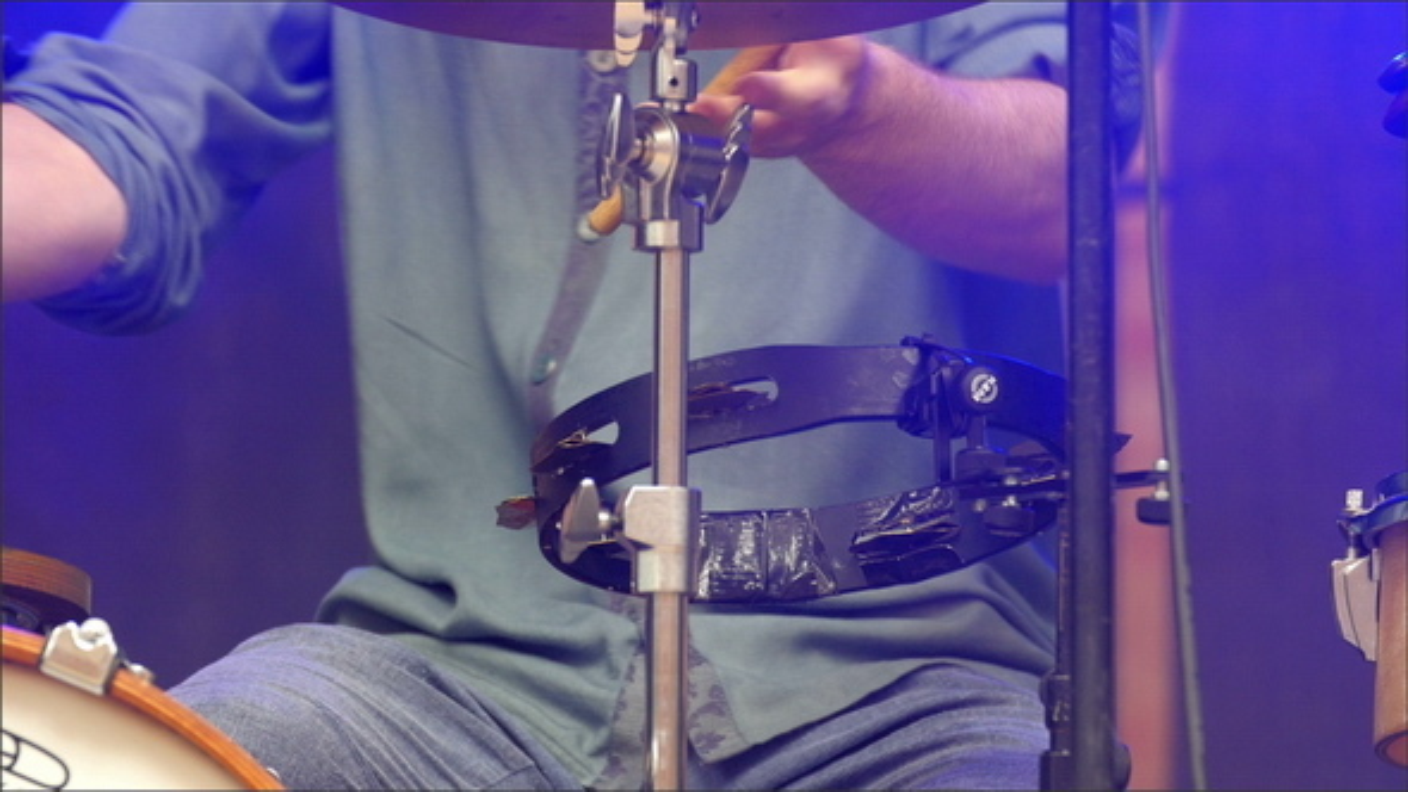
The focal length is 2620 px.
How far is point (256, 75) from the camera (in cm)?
177.1
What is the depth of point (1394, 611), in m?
1.203
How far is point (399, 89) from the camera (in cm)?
180.0
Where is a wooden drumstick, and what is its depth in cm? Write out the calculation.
Location: (717, 84)
Edges: (588, 232), (769, 44)
Size in pixels = sqrt((769 - 588)**2 + (232 - 44)**2) = 261 px
True size ~ 13.0 cm
Depth = focal length * true size / size in pixels = 2620 * 13.0 / 261 = 130.5 cm
